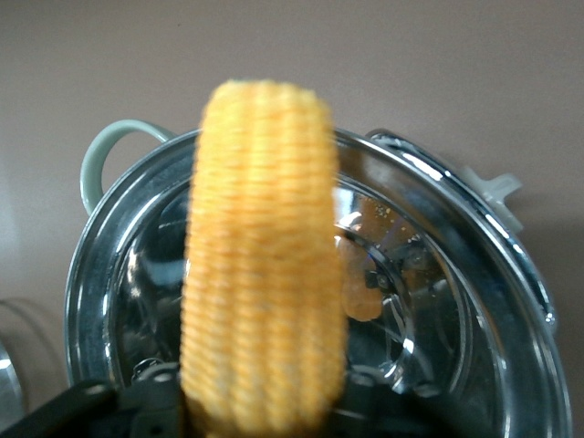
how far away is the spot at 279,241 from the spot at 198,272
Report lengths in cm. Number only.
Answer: 2.5
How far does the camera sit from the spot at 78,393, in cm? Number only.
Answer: 10.3
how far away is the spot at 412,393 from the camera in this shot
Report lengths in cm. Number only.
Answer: 10.6
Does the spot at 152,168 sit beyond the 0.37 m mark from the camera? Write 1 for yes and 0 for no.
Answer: 0
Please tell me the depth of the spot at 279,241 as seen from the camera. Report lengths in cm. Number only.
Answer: 10.0
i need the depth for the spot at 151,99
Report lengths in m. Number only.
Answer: 0.335
